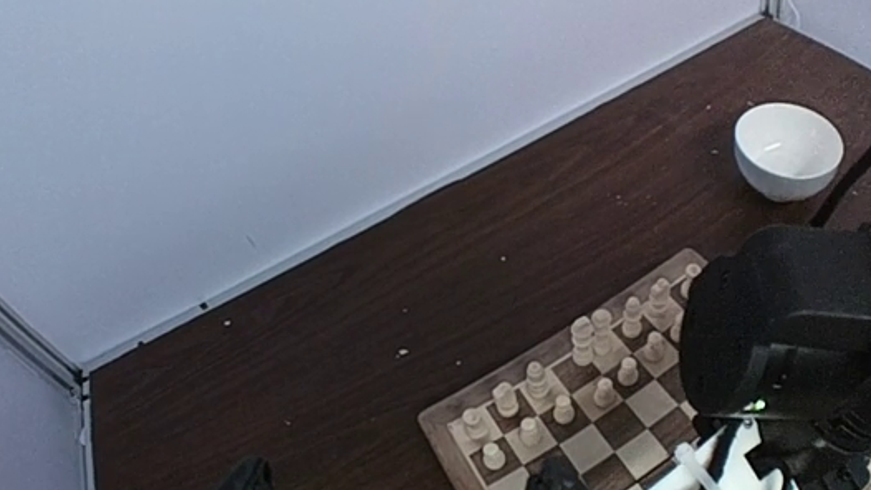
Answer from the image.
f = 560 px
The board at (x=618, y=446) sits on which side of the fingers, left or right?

right

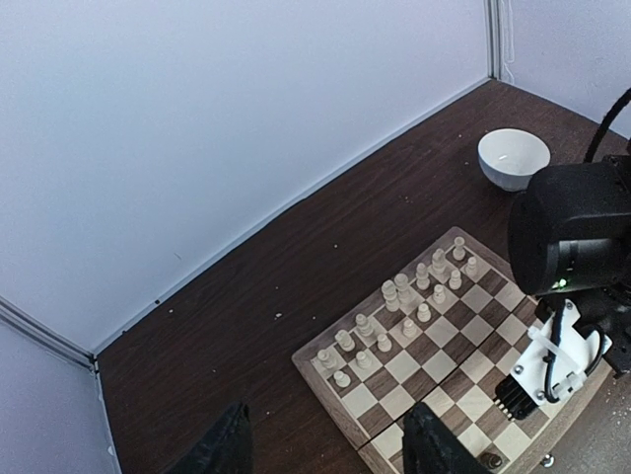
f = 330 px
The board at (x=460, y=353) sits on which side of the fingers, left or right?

right

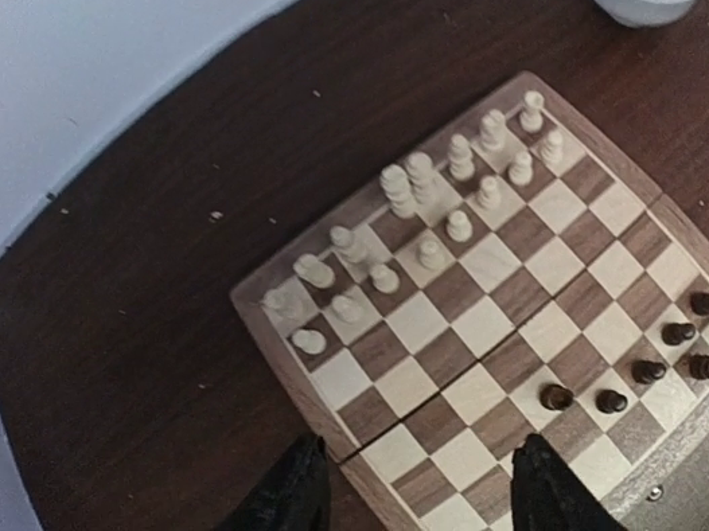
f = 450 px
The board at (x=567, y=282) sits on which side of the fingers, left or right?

right

